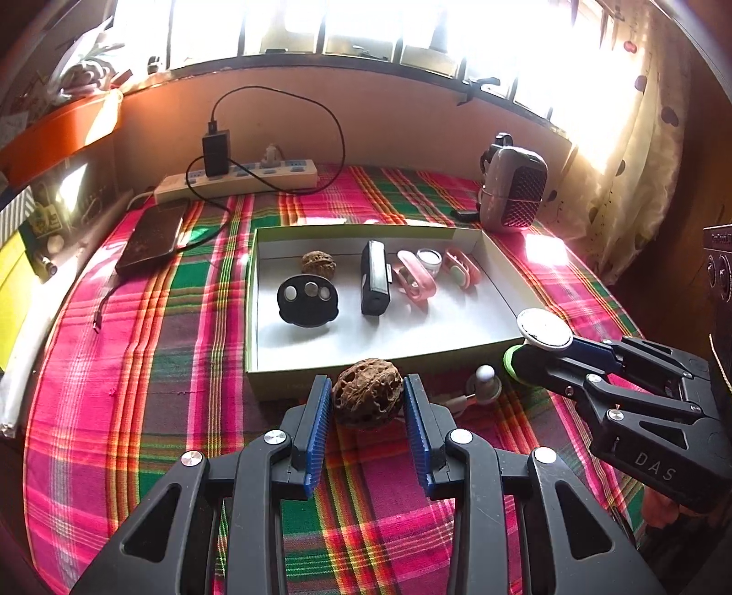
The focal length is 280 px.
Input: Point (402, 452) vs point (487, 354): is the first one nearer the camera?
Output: yes
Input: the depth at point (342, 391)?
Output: 109 millimeters
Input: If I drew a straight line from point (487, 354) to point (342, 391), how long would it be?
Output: 125 millimeters
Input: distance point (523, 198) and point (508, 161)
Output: 64 millimeters
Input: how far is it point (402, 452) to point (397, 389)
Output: 70 millimeters
